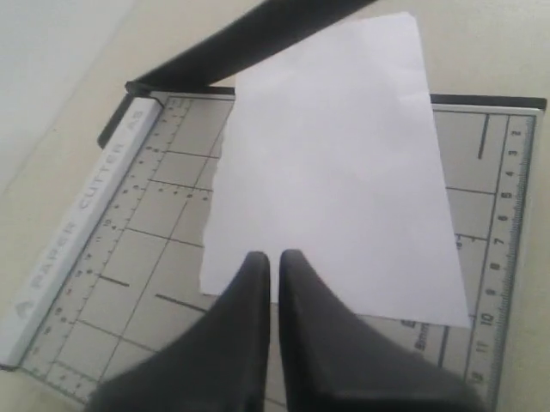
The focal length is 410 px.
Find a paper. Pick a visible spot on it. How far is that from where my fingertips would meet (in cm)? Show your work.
Where the fingertips would meet: pixel (268, 283), depth ≈ 12.1 cm
Paper: pixel (329, 173), depth ≈ 19.7 cm
Forward = object depth - fingertip depth = 19.7 - 12.1 = 7.6 cm
Right of the fingertips ≈ 2.9 cm
Down from the fingertips ≈ -3.5 cm
Total distance = √(forward² + right² + down²) = √(7.6² + 2.9² + (-3.5)²) = 8.9 cm
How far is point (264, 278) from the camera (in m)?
0.097
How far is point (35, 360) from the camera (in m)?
0.201
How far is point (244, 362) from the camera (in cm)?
6.2
